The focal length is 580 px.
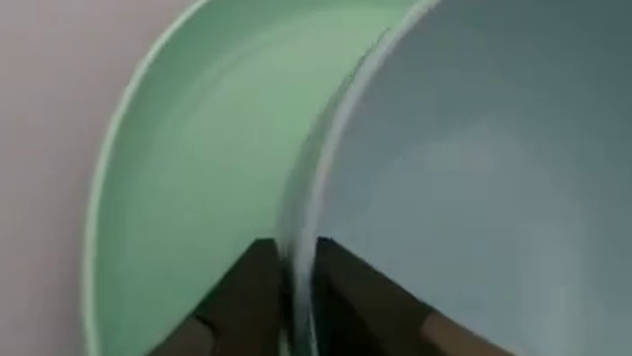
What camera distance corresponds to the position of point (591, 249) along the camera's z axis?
156 millimetres

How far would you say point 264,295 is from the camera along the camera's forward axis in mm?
81

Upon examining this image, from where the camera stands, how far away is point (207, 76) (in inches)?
6.96

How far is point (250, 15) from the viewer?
0.183 meters

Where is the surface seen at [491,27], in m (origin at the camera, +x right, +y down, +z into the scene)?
(0.037, -0.032, 0.130)

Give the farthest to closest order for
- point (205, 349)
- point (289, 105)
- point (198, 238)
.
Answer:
point (289, 105), point (198, 238), point (205, 349)

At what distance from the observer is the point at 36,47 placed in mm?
174

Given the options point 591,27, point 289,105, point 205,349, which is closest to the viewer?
point 205,349

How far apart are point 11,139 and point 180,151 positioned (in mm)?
50

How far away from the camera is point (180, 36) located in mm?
160

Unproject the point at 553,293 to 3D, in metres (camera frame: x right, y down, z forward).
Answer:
(0.057, 0.028, 0.152)

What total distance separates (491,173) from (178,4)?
12.4 cm

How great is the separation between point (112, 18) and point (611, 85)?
0.149 metres

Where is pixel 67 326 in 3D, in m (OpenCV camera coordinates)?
(-0.067, 0.040, 0.149)

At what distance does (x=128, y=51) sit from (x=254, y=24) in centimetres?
4.3

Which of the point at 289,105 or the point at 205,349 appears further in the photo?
the point at 289,105

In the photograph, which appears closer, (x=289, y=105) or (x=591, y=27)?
(x=591, y=27)

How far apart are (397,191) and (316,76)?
0.081 metres

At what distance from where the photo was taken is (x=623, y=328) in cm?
15.4

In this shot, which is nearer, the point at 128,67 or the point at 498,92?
the point at 498,92

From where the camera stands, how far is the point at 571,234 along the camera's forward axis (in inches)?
6.09

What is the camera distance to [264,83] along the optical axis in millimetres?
192
